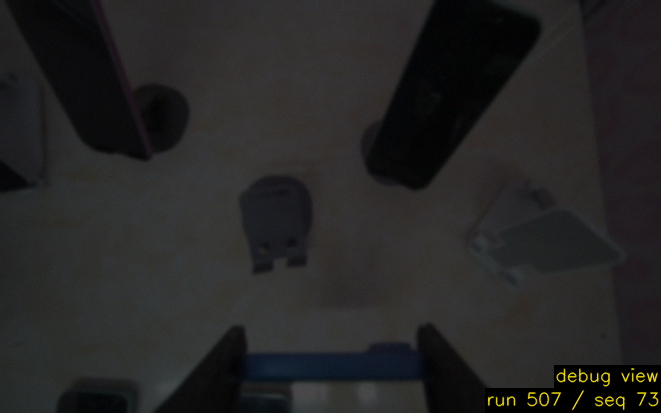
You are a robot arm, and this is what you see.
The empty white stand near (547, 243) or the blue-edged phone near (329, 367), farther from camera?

The empty white stand.

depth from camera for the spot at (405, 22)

32.2 cm.

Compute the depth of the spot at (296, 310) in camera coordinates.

26.0 cm.

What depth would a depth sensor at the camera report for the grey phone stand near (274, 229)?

23.7 cm.

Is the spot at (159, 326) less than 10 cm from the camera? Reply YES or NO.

NO.

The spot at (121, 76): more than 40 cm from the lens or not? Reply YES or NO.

NO.

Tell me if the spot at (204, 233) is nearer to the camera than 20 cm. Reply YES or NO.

NO.

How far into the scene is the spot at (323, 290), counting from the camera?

26.5 cm.

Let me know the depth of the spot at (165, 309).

25.4 cm.

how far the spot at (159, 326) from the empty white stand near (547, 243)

39.9 cm.

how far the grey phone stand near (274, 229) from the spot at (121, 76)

18.1 cm.

